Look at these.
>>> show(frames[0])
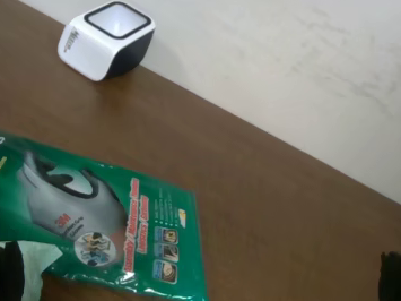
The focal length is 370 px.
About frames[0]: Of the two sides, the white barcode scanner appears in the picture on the left.
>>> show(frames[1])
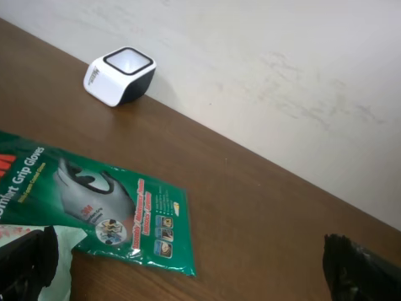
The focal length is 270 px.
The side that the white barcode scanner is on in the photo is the left.
